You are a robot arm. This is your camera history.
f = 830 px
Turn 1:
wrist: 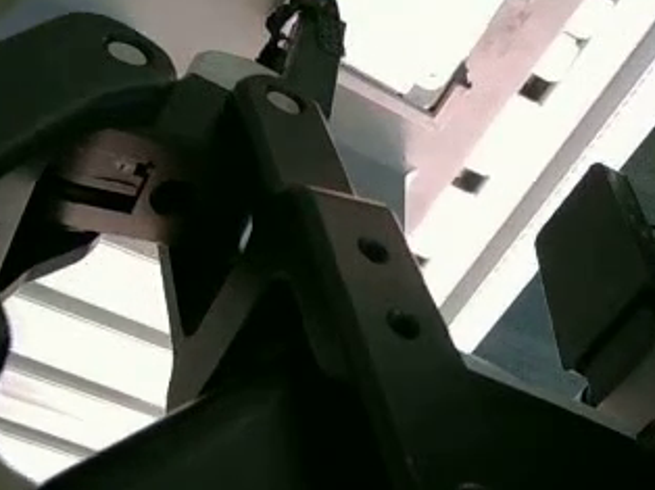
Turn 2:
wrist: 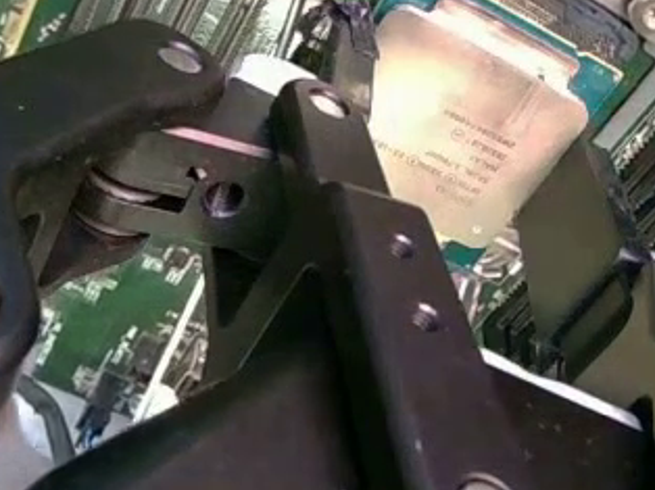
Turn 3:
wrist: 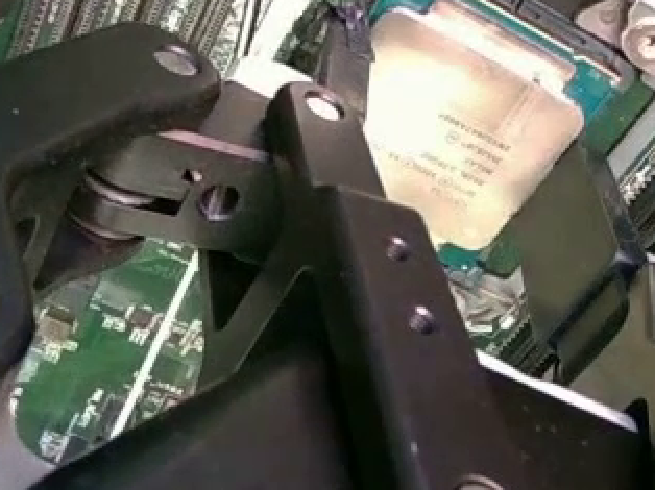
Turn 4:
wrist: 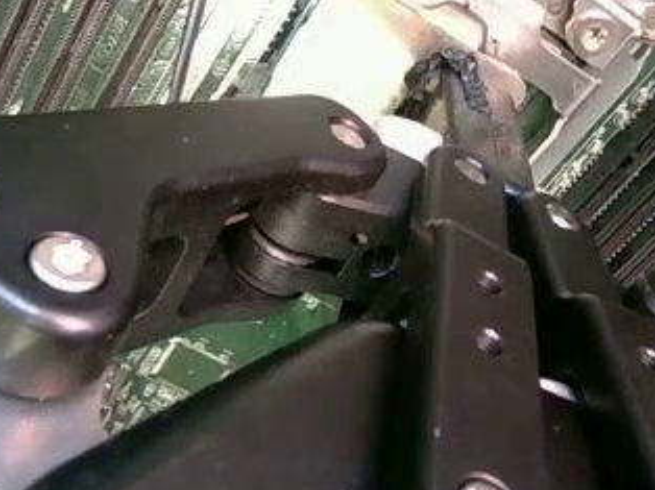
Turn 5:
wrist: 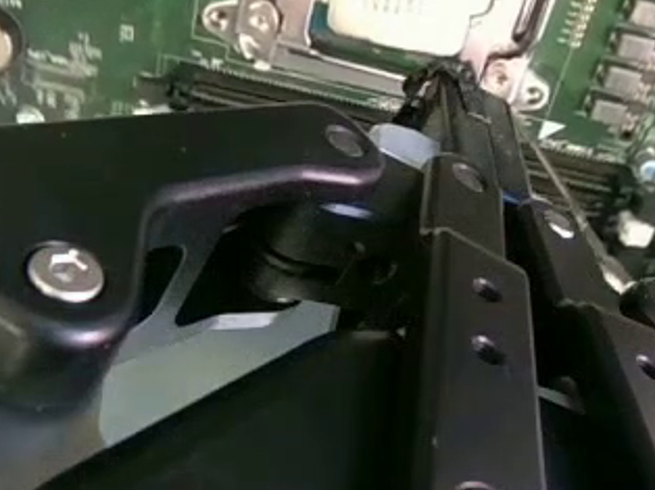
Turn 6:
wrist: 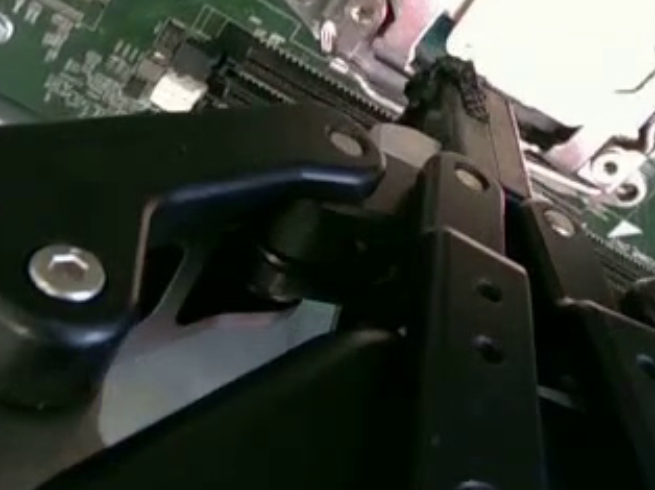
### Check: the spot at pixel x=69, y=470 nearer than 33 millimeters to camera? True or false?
False

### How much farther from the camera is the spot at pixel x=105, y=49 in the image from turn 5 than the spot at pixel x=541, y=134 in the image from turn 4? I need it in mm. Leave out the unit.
81

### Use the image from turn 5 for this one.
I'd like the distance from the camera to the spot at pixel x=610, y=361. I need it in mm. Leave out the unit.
91

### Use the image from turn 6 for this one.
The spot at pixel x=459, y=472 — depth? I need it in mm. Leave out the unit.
68

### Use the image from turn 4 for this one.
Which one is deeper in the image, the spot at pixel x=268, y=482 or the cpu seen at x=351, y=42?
cpu seen at x=351, y=42

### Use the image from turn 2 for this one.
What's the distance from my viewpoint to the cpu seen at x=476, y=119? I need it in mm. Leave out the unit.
146

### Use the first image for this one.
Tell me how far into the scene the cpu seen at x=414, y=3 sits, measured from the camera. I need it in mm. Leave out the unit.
218

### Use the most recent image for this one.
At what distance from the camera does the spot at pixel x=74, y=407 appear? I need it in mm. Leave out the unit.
77

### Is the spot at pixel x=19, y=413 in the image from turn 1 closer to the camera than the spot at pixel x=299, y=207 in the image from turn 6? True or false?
False

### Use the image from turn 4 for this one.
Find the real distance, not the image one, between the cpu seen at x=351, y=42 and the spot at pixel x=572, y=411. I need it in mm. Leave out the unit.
85

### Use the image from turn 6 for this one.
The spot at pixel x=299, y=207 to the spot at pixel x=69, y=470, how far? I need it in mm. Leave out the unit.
49

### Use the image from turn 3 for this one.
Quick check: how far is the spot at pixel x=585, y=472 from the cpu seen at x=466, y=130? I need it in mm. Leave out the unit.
79

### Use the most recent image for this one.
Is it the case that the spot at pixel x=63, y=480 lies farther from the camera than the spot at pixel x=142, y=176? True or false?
False

